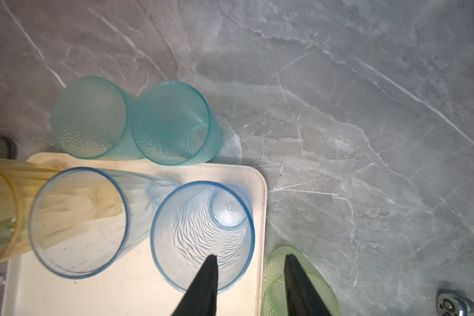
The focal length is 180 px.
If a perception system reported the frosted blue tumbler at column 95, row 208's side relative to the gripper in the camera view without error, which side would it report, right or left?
left

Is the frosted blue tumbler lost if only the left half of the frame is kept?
no

